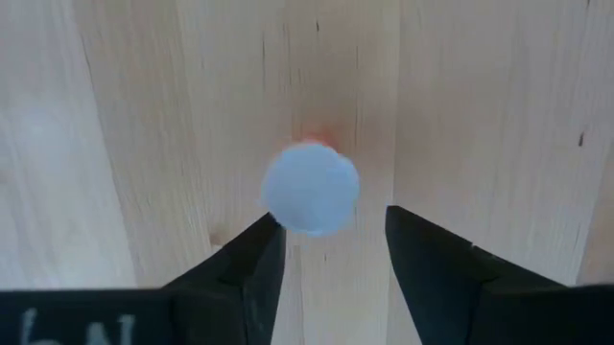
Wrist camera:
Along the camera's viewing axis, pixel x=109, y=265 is 16.7 centimeters out.
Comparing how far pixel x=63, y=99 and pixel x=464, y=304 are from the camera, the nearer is pixel x=464, y=304.
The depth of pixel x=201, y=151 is 14.5 centimeters.
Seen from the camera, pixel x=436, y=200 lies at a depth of 14.3 centimeters.
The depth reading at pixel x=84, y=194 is 15.6 centimeters.
